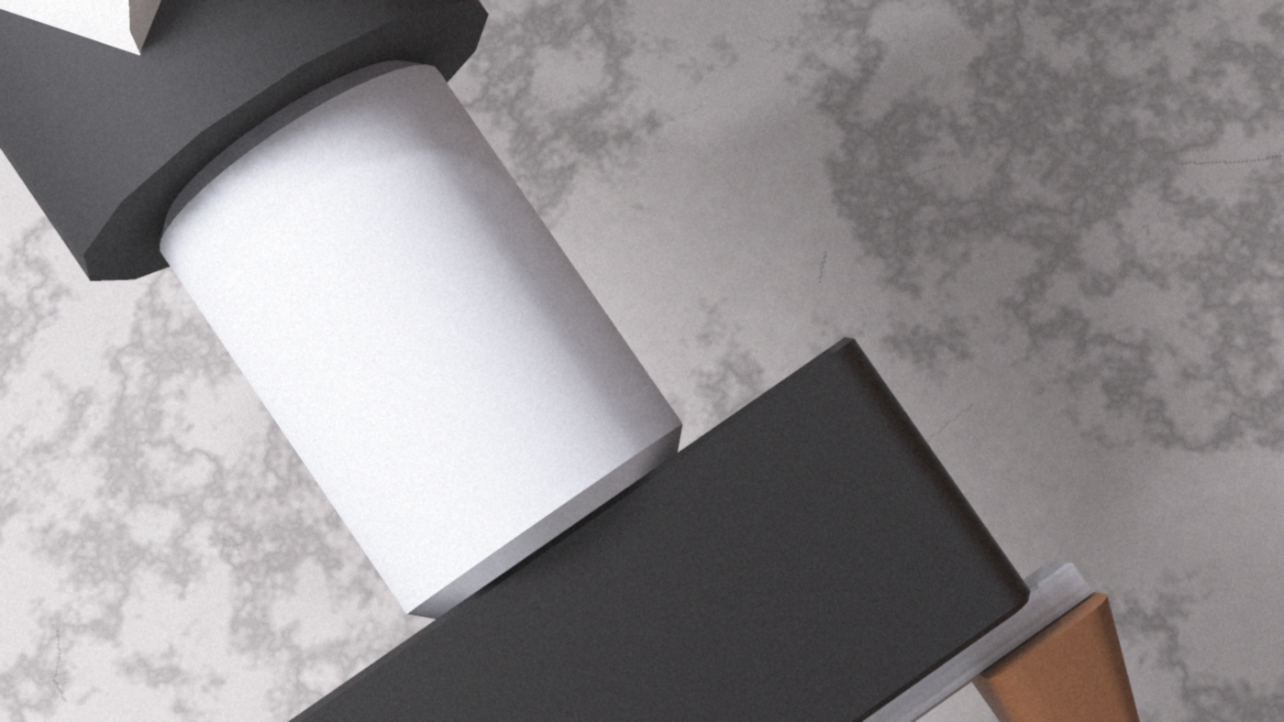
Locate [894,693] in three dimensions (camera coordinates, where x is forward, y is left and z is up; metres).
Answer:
(0.274, -0.035, -0.046)

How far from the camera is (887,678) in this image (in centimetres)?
27.4

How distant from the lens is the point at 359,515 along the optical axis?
0.279 metres

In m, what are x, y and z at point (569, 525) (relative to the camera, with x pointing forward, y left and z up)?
(0.271, 0.010, -0.022)

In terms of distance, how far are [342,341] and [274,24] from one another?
43 millimetres

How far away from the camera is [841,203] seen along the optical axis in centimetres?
45.1

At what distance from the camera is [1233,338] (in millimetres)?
427

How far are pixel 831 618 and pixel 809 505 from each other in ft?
0.052

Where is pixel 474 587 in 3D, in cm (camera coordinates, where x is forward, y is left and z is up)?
(27.4, 2.3, -3.1)

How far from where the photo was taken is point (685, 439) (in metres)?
0.440

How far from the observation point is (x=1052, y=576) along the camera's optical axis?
28.7cm

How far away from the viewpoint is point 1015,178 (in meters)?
0.446

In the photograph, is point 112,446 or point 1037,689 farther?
point 112,446

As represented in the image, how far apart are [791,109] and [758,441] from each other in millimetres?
198

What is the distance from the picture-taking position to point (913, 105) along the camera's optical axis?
456 millimetres

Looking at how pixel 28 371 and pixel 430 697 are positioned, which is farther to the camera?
pixel 28 371

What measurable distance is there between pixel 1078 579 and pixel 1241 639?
0.137m

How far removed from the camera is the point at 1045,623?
286 mm

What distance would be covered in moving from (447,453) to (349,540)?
7.24 inches

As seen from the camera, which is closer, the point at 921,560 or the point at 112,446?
the point at 921,560

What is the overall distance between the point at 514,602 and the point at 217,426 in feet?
0.667
